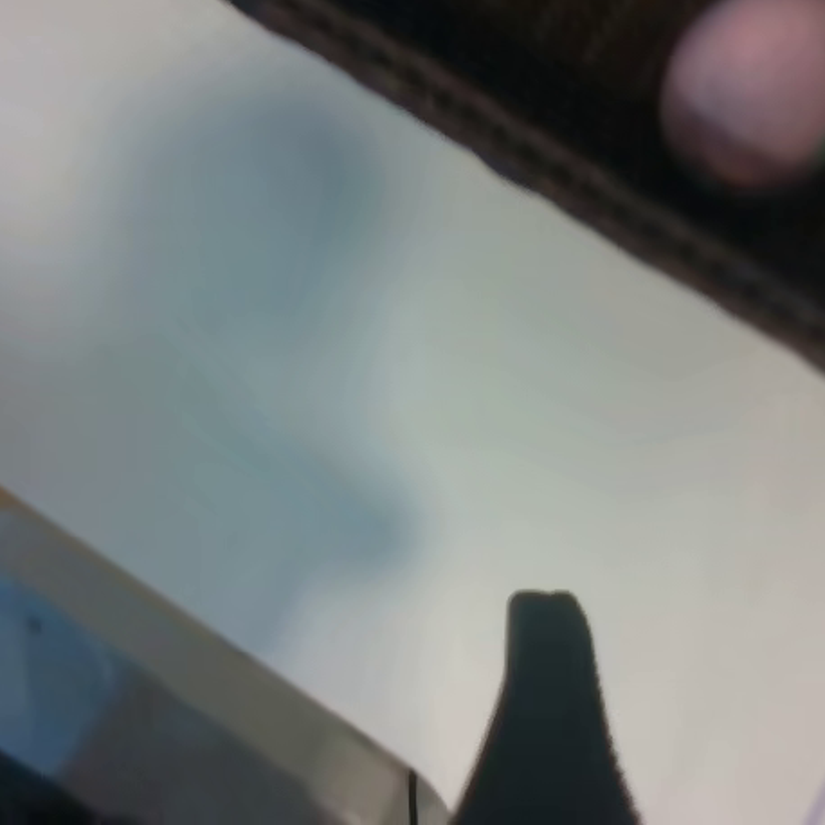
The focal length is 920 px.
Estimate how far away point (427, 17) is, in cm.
34.3
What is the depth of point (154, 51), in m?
0.417
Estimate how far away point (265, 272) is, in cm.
39.9
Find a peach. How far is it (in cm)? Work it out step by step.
Location: (766, 78)
Edge pixels: (715, 2), (823, 163)
Apparent size = √((823 − 715)² + (163 − 2)²) = 194 px
Real size ≈ 6.0 cm
Depth = focal length × real size / apparent size = 920 × 6.0 / 194 = 28.5 cm
